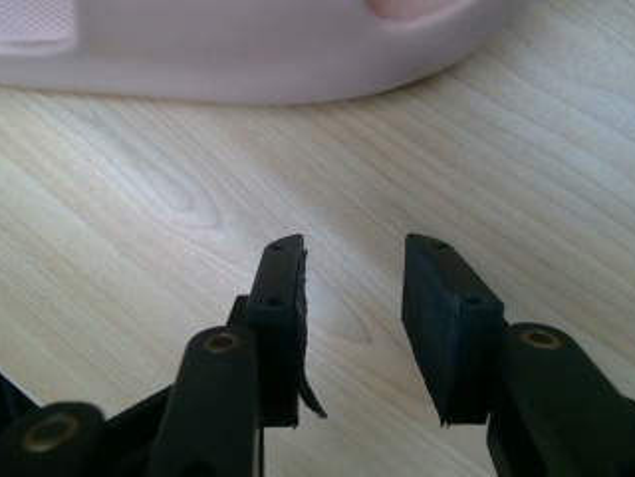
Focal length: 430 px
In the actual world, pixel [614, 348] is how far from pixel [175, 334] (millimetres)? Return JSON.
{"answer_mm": 173}
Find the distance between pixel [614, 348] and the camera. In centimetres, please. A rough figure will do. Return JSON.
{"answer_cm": 16}
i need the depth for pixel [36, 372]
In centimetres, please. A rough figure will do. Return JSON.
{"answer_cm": 19}
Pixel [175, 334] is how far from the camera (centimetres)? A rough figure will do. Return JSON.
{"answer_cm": 18}
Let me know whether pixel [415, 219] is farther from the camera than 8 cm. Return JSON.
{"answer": true}
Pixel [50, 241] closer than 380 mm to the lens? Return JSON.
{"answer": true}
